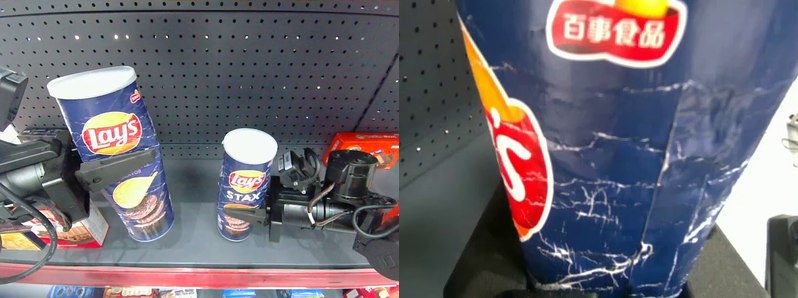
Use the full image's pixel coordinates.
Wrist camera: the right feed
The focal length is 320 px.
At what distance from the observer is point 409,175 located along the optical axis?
1.261ft

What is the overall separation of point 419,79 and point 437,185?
142mm

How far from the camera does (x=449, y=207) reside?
15.09 inches

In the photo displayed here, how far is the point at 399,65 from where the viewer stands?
318mm

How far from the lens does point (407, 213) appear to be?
35.8cm

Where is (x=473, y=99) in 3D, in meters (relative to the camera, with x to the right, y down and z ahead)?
(-0.183, -0.073, 0.450)

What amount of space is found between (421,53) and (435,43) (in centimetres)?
2.3

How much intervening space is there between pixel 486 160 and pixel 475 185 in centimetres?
5.9

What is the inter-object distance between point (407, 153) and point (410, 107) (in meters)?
0.06

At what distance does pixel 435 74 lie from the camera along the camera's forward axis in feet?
1.22

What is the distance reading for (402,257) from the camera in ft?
1.02

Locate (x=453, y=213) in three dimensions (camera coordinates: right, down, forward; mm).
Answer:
(-181, 82, 377)

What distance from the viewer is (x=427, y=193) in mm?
390

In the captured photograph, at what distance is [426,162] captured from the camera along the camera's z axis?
40.5 centimetres
